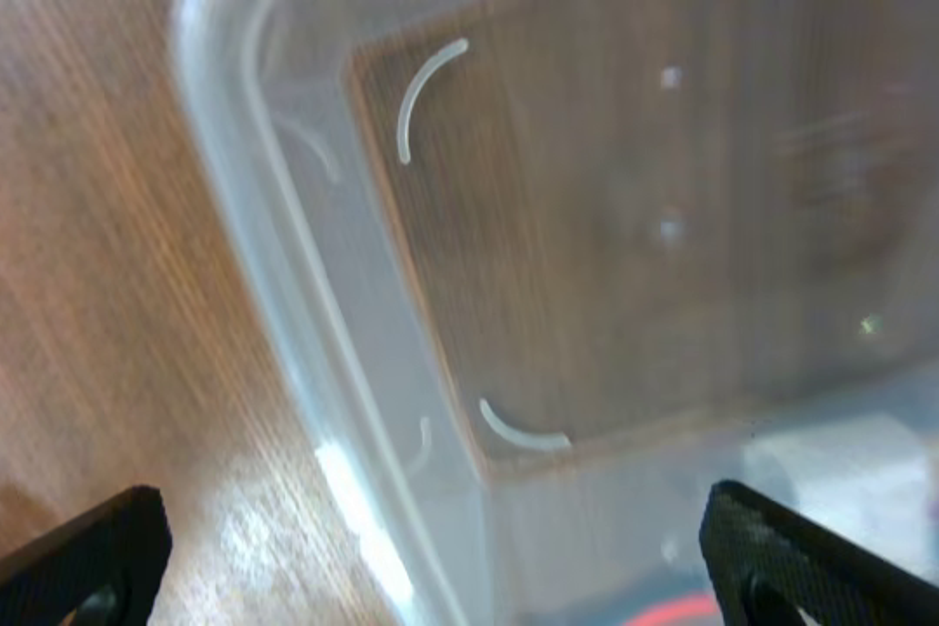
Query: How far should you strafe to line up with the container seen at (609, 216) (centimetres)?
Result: My estimate is 5.6 centimetres to the right.
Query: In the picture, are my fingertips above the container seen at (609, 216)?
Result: No.
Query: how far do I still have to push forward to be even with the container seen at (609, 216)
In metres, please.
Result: It's 0.111 metres.
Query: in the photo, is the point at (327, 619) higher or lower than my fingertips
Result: In the photo, the point at (327, 619) appears lower than the fingertips.
